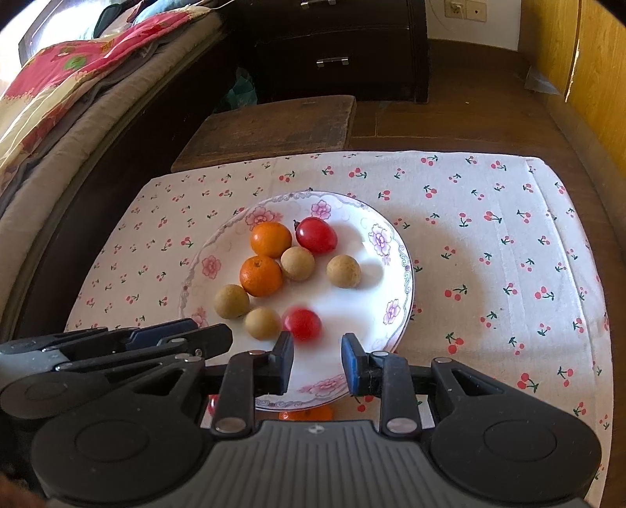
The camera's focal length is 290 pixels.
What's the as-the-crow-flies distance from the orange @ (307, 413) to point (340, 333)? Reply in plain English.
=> Estimated: 6.4 cm.
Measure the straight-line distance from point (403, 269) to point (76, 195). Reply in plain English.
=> Roughly 46.0 cm.
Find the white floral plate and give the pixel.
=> (395, 250)
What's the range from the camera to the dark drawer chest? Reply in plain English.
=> The dark drawer chest sits about 64.1 cm away.
